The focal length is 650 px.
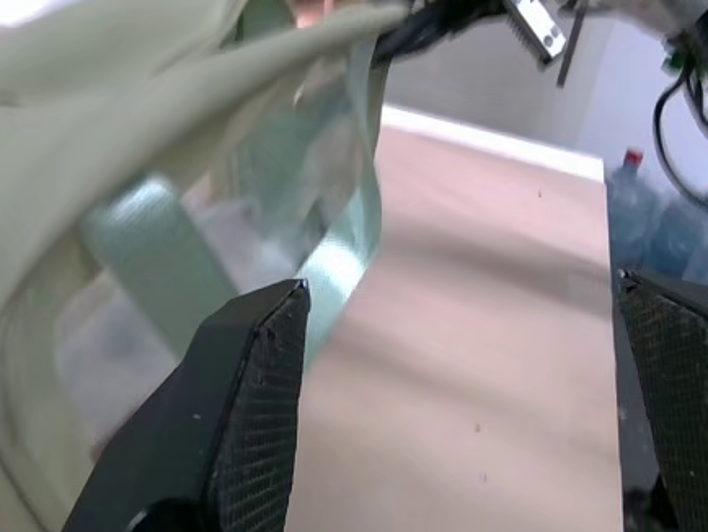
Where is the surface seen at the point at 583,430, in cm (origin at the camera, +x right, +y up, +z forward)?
(11.7, -8.4, 31.8)

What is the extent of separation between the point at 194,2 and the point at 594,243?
1.367ft

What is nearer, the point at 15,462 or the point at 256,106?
the point at 15,462

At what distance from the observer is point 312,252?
0.25 metres

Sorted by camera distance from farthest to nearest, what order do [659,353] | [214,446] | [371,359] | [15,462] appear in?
[371,359], [15,462], [659,353], [214,446]

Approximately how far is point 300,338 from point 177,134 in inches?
3.73

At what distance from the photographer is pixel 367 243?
277 mm

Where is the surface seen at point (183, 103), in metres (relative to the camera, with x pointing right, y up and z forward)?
(-0.045, 0.043, 0.175)

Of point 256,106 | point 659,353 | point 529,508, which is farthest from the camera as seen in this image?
point 529,508

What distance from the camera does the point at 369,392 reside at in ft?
1.05

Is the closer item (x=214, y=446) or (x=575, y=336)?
(x=214, y=446)

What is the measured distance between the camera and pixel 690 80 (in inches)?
15.43

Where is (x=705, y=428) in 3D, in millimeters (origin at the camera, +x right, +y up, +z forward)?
(41, -19, 72)

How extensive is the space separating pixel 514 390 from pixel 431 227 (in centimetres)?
19.3

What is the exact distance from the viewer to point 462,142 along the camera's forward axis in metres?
0.73

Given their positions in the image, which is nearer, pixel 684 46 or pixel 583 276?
pixel 684 46

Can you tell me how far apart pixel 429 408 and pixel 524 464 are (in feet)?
0.17

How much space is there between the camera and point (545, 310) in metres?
0.42

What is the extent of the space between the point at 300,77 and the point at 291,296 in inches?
5.79

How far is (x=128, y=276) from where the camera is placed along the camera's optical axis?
0.523ft

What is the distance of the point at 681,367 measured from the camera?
7.9 cm

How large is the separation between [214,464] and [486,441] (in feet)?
0.85

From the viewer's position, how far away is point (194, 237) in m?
0.18
